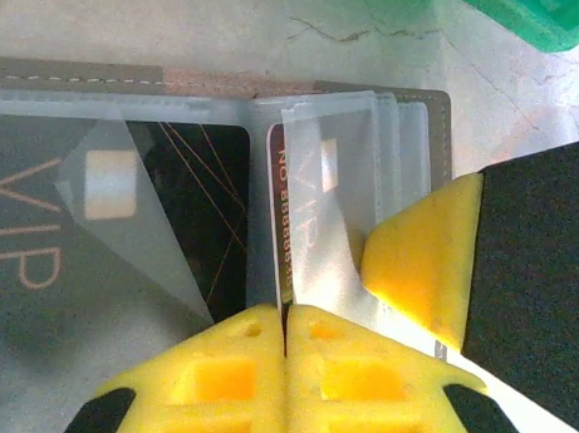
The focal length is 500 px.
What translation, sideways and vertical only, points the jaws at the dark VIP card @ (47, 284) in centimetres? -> Left 3.6 cm and up 2.2 cm.
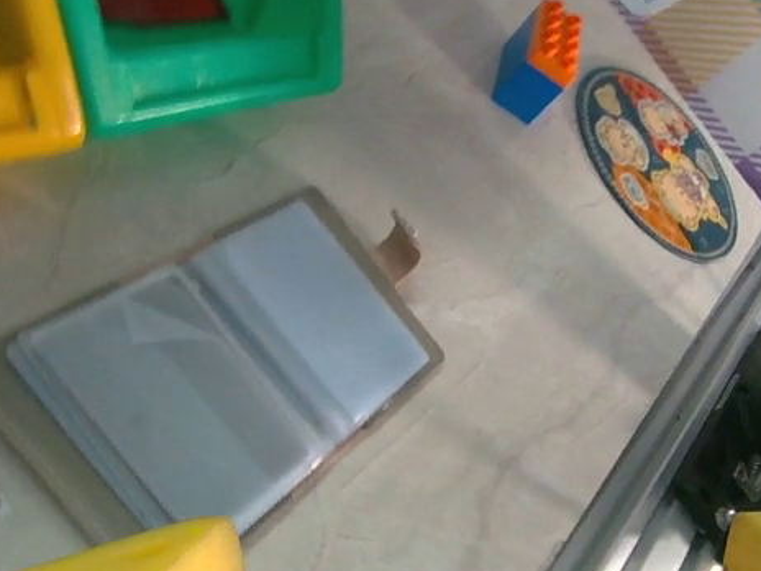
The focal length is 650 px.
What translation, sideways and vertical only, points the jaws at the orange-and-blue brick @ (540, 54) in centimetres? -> Right 3.8 cm and up 3.9 cm.
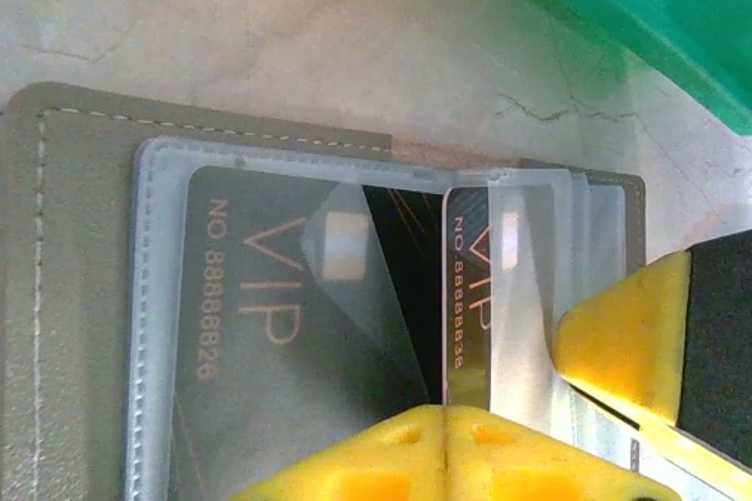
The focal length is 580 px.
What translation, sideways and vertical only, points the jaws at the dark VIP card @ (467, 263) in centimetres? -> Right 0.4 cm and up 1.8 cm.
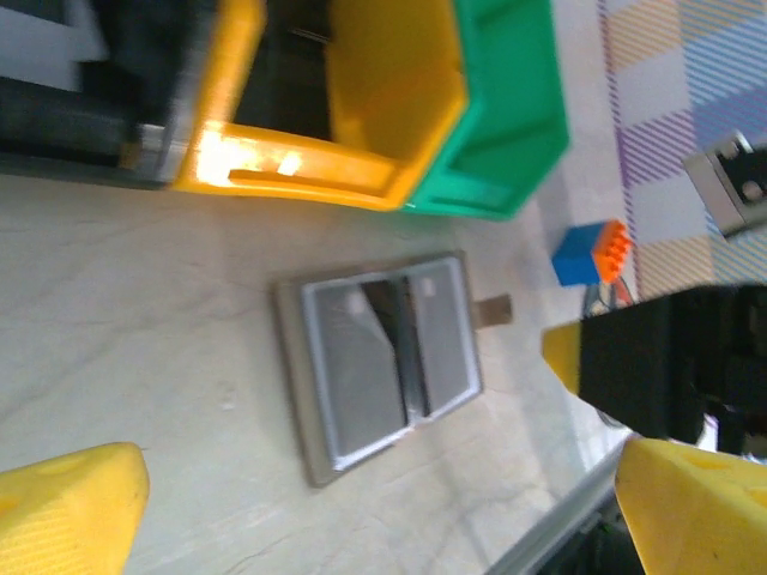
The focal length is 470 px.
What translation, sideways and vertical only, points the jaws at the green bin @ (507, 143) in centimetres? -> Right 8.9 cm and up 2.2 cm.
